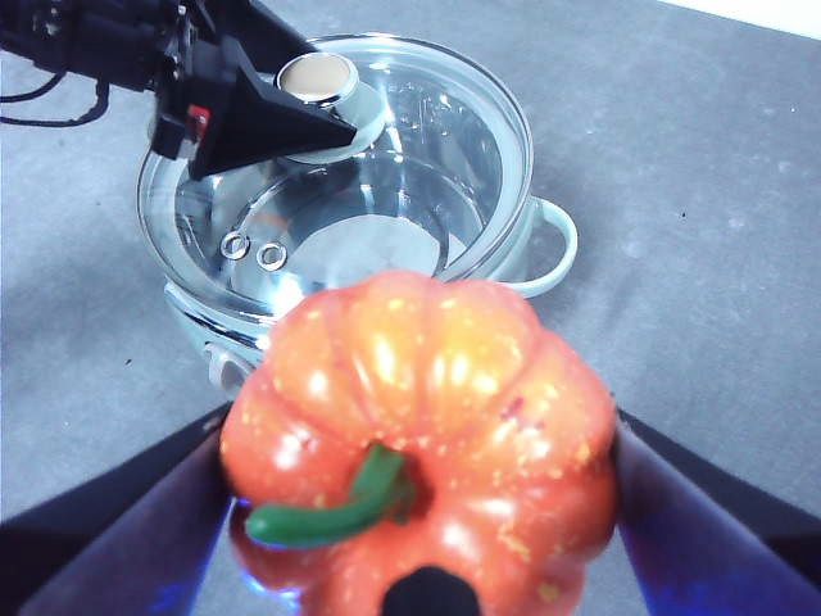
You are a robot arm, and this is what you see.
Input: Check the distance from my fingertips to the pumpkin near [425, 435].
Output: 4.0 cm
